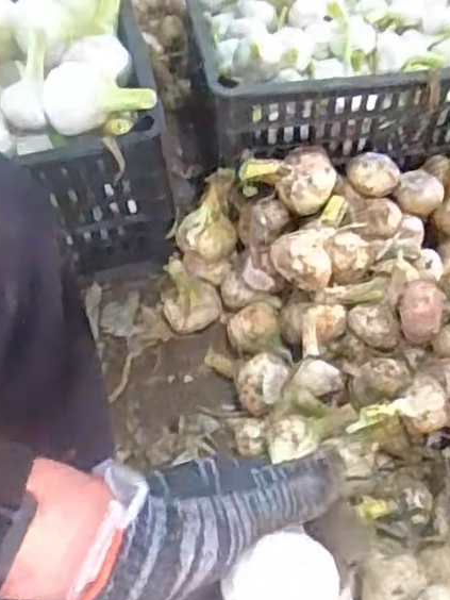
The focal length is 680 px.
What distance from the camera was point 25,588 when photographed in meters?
0.302

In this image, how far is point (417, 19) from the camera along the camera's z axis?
2.541 ft

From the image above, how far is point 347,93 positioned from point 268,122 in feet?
0.290

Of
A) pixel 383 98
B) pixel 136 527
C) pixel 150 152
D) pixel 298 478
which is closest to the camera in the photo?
pixel 136 527

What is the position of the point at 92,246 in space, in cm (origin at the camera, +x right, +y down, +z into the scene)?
(-13.9, -5.8, 73.3)

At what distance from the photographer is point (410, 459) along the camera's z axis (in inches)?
23.23

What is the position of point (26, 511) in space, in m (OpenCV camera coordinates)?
(-0.078, 0.083, 0.291)

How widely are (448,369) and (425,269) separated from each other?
0.478 ft

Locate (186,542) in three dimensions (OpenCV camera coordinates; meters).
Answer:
(-0.015, 0.099, 0.297)

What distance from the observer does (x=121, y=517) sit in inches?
11.51

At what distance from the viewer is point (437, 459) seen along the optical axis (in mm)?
585

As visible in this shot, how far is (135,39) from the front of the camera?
0.790 m

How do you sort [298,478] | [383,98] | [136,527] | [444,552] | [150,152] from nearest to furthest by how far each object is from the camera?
[136,527] → [298,478] → [444,552] → [150,152] → [383,98]

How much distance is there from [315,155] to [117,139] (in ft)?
0.665

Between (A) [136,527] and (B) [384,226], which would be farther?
(B) [384,226]

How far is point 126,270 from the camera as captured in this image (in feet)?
2.518

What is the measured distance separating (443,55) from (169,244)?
0.392 metres

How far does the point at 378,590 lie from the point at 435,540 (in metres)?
0.071

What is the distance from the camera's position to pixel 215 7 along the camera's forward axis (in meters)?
0.843

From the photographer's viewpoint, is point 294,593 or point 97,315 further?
point 97,315

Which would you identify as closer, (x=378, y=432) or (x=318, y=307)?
(x=378, y=432)

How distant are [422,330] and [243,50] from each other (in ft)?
1.151

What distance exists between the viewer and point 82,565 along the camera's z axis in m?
0.298
